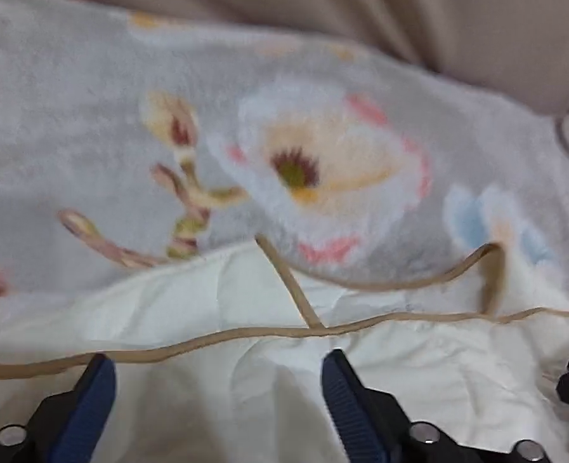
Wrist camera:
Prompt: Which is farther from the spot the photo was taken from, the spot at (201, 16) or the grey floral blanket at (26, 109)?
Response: The spot at (201, 16) is further away.

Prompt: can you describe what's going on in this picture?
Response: a white fabric item with brown edging lies in front of a grey cloth printed with big soft flowers and a branch. dark gripper jaws with round metal screws or bolts poke in from the bottom, and there's some plain brownish material along the top.

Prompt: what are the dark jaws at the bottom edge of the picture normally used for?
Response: they're gripper jaws, used for grabbing and holding things.

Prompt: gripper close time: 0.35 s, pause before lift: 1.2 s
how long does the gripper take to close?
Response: the gripper takes 0.35 s to close.

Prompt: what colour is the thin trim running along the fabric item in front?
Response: the trim is tan brown.

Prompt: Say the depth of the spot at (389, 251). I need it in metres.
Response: The depth is 0.262 m.

